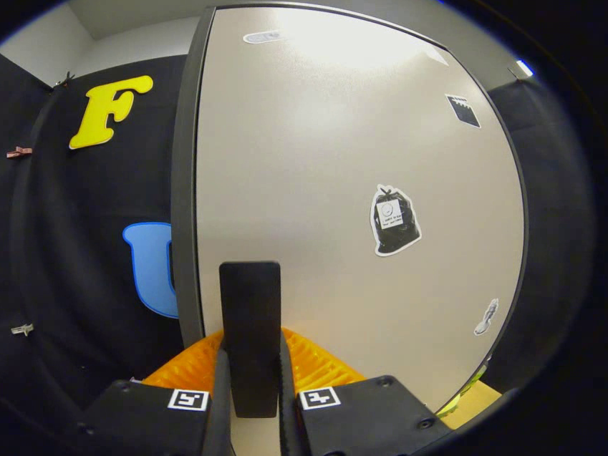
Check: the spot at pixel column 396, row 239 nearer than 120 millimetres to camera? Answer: no
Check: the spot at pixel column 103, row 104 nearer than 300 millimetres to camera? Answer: no
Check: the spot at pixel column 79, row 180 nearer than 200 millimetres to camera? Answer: no
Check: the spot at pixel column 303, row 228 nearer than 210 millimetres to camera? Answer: yes
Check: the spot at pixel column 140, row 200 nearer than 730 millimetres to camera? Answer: yes
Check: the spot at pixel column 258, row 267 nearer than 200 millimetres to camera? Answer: yes
